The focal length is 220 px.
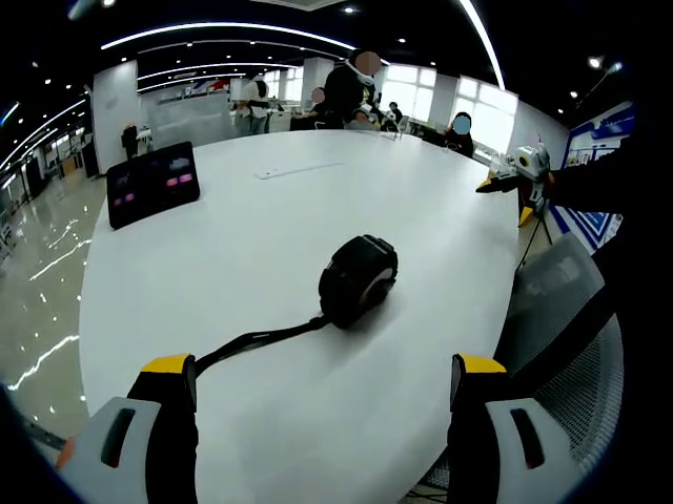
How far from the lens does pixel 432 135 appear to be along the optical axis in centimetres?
175.1

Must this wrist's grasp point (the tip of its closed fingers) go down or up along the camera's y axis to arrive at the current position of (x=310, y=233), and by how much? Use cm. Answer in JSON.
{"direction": "up", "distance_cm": 9.4}

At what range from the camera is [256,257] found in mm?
302

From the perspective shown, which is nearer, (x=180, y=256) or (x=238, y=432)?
(x=238, y=432)

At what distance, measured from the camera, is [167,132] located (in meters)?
0.723

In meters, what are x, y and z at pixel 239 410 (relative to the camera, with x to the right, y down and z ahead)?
(-0.079, 0.134, 0.146)

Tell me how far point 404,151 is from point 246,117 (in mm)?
2224

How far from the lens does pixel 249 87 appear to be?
1.983 meters

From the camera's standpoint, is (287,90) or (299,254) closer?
(299,254)

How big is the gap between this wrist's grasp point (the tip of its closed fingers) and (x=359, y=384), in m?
0.093

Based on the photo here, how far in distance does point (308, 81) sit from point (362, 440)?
696.2 centimetres

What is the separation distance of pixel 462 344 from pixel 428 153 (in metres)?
1.286

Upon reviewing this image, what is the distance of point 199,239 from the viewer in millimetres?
316

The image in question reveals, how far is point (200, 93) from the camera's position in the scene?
3988mm

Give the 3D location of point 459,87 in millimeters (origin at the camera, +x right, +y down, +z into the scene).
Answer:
(3119, -4082, 3561)

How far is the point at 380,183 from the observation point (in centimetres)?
58.9

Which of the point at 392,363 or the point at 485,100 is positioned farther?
the point at 485,100

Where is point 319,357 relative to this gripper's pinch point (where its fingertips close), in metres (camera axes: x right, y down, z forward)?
(-0.015, 0.040, 0.084)

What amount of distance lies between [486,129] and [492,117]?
1.283 ft

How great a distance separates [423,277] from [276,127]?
347.8 centimetres

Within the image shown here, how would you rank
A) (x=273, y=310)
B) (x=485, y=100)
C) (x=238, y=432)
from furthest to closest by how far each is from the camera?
(x=485, y=100) → (x=273, y=310) → (x=238, y=432)

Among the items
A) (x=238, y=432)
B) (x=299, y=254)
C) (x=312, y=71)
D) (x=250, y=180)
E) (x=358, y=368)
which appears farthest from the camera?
(x=312, y=71)

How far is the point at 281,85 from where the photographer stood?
16.461 feet

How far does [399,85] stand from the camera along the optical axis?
4.507 metres

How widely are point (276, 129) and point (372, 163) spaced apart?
2937 millimetres

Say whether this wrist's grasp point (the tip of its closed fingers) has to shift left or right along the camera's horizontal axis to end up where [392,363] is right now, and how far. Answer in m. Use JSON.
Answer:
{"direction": "right", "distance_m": 0.059}

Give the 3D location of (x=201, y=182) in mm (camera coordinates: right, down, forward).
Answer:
(-340, -193, 492)
